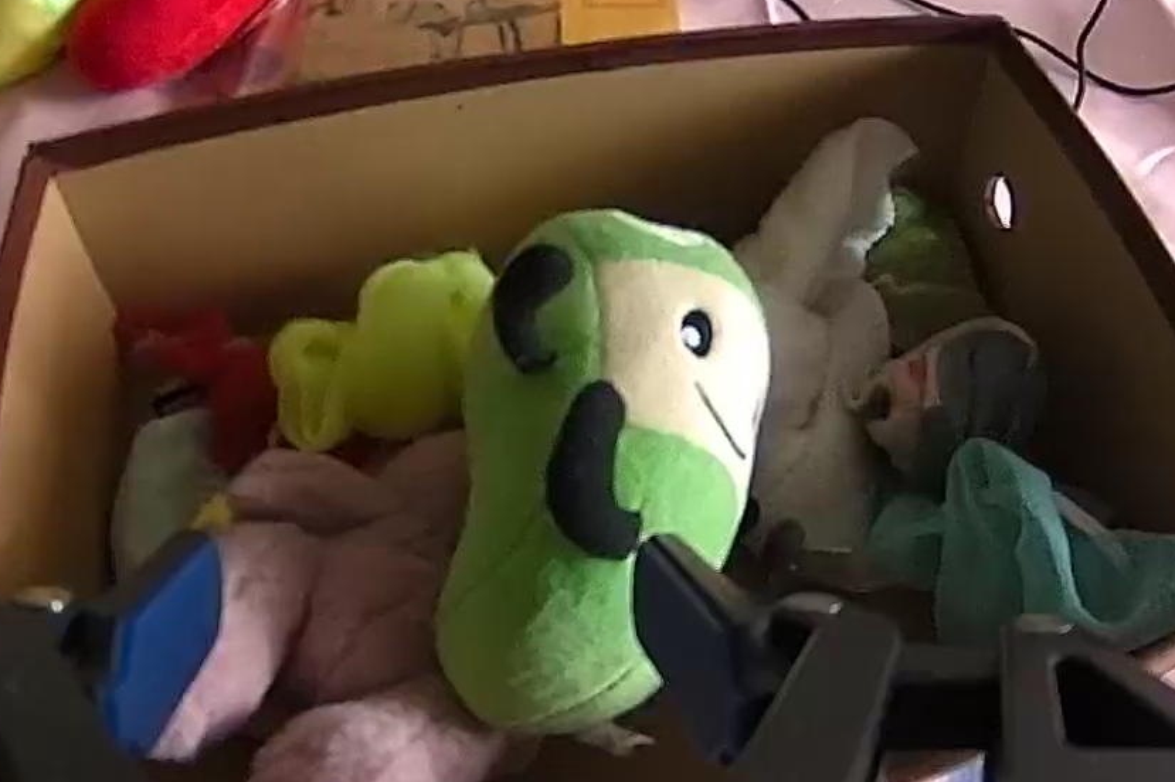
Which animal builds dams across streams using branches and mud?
The beaver
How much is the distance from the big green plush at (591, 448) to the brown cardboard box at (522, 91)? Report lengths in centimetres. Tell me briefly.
Approximately 15.8 cm.
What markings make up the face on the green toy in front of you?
A black eye and a thin curved line for a mouth
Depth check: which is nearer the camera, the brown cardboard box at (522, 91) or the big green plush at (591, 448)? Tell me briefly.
The big green plush, by the look of it.
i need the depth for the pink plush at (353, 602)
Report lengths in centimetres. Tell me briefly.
Somewhere near 23.2 cm.
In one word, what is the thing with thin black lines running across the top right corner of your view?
Cable
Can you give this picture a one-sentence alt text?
A robot gripper reaches into a box of soft toys, with a smiling green plush between its jaws.
